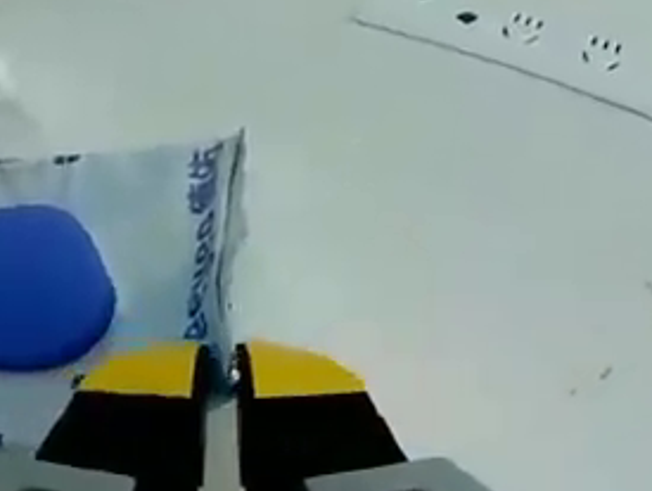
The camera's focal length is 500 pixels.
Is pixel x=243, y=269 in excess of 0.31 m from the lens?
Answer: no
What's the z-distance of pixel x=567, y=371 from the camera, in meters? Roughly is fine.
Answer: 0.13
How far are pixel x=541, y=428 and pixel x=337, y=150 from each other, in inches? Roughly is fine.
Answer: 5
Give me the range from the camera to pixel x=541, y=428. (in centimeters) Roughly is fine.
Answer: 12
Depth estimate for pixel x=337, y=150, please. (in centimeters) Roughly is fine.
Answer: 19
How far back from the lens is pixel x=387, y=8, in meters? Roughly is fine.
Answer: 0.24
